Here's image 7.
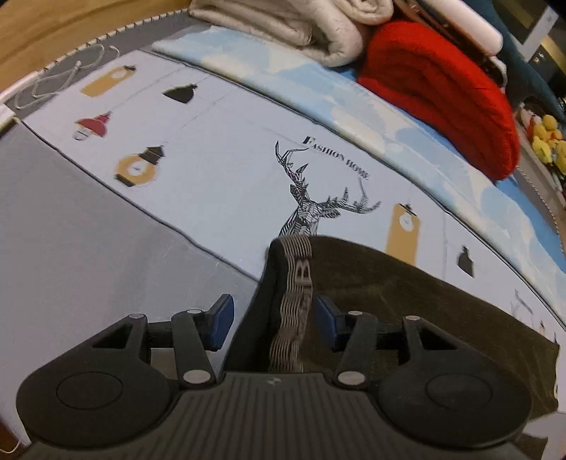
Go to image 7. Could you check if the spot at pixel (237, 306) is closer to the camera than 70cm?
Yes.
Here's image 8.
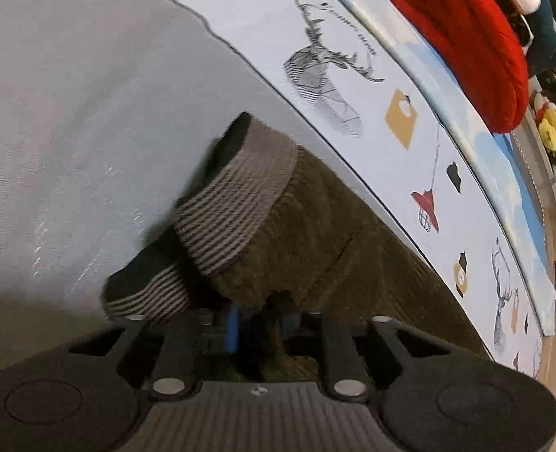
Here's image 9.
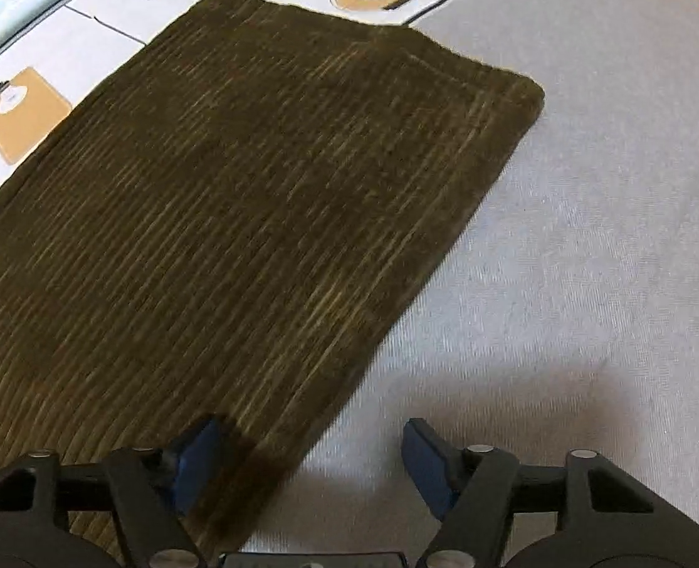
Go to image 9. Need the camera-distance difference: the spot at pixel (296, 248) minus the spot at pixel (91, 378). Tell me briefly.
The spot at pixel (296, 248) is farther by 3.1cm.
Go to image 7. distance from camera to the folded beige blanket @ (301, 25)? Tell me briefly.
53.2cm from the camera.
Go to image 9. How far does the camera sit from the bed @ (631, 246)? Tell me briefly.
Its depth is about 17.5cm.
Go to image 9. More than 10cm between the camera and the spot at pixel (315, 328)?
Yes.
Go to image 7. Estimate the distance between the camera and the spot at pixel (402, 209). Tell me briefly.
Looks like 42.7cm.
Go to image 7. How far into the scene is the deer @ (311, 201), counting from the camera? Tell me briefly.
It's 37.4cm away.
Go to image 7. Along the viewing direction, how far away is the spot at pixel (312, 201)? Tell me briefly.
The camera is 37.5cm from the spot at pixel (312, 201).
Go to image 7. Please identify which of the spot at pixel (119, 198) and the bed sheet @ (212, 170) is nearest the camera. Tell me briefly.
Should be the spot at pixel (119, 198).
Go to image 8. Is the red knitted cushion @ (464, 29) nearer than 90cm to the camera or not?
Yes.
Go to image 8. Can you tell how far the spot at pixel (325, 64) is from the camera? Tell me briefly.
That's 35.3cm.
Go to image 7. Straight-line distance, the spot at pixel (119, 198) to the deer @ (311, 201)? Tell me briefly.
Somewhere around 26.5cm.
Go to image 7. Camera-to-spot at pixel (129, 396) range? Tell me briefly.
The camera is 4.7cm from the spot at pixel (129, 396).
